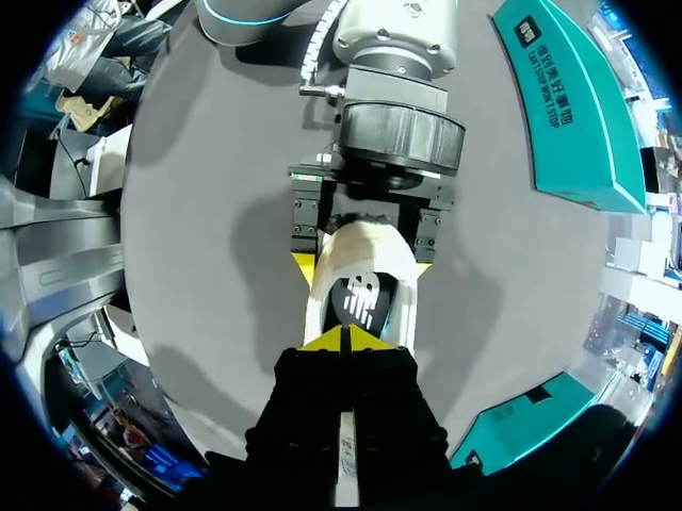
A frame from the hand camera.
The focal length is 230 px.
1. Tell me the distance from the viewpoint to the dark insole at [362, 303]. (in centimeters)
19.8 centimeters.
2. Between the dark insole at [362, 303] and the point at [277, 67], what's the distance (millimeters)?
Straight line: 289 millimeters.
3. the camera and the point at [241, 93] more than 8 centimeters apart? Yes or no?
Yes
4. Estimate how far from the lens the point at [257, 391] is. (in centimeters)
25.3 centimeters from the camera.
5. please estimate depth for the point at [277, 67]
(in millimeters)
Roughly 205 millimeters from the viewpoint.
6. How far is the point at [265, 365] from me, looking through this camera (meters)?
It's roughly 0.248 meters from the lens.
